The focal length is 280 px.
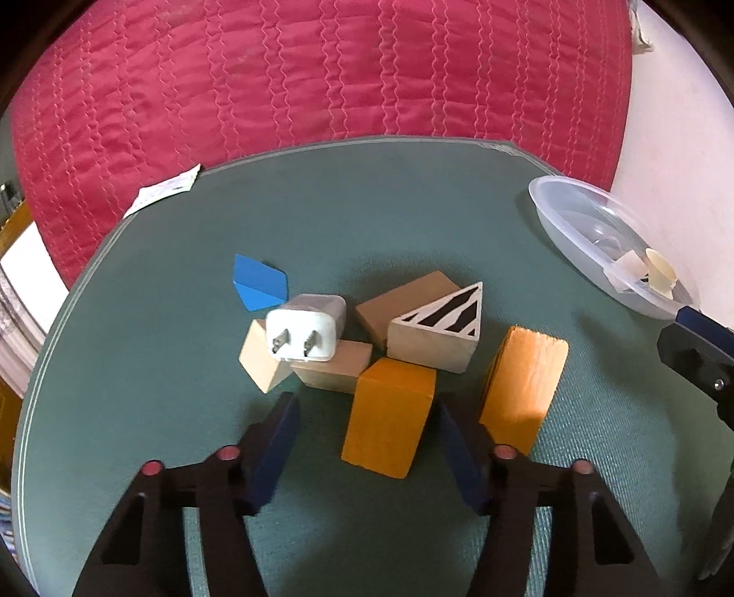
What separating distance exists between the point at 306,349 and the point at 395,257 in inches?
4.48

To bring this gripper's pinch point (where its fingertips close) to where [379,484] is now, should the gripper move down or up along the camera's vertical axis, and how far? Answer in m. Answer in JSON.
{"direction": "down", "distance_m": 0.033}

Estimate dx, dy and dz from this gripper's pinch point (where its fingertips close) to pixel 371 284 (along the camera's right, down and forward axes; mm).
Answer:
(2, -59, 52)

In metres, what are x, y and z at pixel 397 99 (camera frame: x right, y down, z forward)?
(0.054, -0.414, 0.404)

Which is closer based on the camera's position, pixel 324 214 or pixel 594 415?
pixel 594 415

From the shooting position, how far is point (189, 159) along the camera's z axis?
38.5 cm

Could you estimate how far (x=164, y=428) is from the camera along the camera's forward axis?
118mm

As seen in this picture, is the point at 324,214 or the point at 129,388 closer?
the point at 129,388

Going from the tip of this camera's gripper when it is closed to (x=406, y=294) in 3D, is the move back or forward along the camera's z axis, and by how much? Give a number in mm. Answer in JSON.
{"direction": "forward", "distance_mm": 24}

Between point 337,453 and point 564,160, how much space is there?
822 mm

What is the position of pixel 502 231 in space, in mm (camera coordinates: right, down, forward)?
(120, -82, 225)

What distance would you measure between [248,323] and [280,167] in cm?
29.8

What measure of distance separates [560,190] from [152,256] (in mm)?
461

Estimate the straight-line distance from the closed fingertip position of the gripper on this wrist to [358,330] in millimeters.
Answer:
42

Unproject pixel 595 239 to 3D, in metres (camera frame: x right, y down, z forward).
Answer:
(0.245, -0.091, 0.224)

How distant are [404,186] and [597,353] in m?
0.248

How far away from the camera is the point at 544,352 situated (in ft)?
0.328

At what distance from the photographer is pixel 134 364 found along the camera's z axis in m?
0.144

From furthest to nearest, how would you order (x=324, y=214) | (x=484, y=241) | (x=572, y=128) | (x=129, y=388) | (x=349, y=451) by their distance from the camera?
(x=572, y=128)
(x=324, y=214)
(x=484, y=241)
(x=129, y=388)
(x=349, y=451)

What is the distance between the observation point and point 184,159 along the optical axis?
38.2 cm

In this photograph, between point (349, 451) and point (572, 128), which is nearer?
point (349, 451)

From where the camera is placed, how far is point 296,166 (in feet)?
1.139

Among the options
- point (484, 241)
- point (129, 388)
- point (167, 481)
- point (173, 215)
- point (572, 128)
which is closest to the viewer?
point (167, 481)

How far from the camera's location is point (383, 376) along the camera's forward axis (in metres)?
0.110

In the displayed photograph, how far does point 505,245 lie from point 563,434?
158mm

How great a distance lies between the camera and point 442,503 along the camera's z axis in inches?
3.85

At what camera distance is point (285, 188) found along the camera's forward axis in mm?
297
